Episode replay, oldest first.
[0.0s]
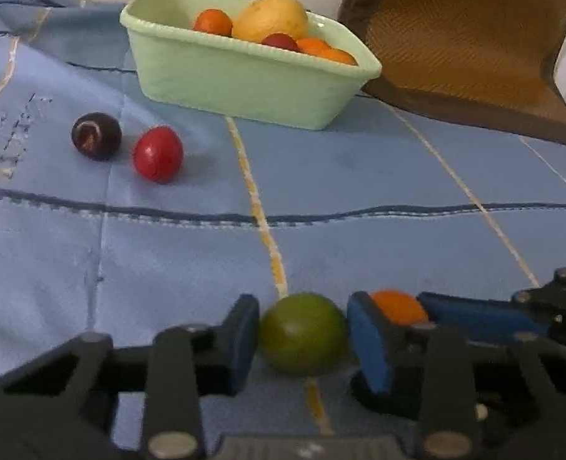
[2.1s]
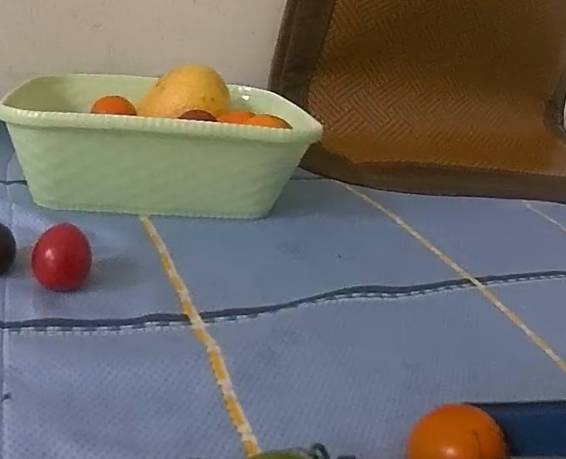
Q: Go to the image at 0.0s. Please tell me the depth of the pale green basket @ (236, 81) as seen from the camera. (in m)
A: About 0.274 m from the camera.
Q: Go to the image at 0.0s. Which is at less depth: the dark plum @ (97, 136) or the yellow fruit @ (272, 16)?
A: Pretty sure it's the dark plum.
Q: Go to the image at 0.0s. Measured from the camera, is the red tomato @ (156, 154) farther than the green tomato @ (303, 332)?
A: Yes.
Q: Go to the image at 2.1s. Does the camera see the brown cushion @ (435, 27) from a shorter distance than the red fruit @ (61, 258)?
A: No.
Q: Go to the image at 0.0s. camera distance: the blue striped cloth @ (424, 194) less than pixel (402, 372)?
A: No.
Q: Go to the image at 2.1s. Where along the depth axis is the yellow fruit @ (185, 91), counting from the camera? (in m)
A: The yellow fruit @ (185, 91) sits about 0.400 m away.
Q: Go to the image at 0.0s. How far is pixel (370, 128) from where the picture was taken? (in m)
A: The depth is 0.344 m.
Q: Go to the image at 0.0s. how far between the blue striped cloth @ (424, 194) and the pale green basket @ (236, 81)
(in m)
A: Somewhere around 0.138 m.
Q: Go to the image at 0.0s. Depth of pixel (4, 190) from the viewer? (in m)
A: 0.187 m.
